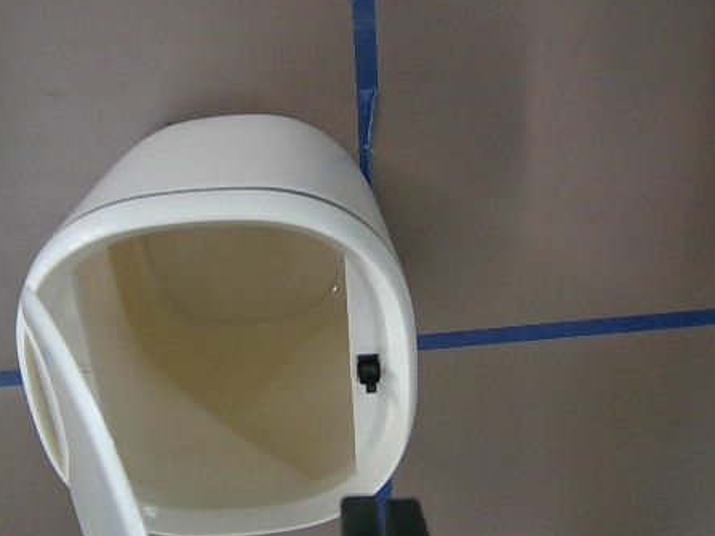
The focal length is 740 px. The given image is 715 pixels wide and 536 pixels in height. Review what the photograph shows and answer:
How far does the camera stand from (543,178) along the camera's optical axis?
360 millimetres

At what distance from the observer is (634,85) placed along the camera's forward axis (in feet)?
1.128

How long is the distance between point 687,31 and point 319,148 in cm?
17.7

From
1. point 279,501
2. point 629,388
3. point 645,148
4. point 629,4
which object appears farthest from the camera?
point 629,388

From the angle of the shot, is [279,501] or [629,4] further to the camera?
[629,4]

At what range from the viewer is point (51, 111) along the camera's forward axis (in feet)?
1.075

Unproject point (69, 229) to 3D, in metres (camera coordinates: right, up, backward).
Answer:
(-0.086, 0.011, -0.218)

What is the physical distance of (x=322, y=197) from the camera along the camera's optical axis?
0.225 m

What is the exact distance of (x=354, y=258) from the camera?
0.223m

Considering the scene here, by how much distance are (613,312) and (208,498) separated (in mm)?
235

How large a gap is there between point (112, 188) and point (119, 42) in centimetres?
11.1

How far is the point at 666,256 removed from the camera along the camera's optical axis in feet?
1.263

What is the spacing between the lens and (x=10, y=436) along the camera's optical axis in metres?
0.405

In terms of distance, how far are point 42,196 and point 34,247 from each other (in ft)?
0.091

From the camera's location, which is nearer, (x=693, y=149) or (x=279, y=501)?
(x=279, y=501)

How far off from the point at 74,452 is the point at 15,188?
0.557ft

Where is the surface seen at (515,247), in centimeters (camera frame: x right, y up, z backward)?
(8.0, 1.0, -37.6)

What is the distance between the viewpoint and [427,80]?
0.335 metres

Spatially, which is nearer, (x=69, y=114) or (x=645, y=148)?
(x=69, y=114)

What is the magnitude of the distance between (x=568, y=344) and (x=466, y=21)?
182 mm

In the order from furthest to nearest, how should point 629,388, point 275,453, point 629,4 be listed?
point 629,388, point 629,4, point 275,453

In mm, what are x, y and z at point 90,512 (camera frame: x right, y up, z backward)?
(-81, -75, -222)

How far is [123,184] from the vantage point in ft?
0.773
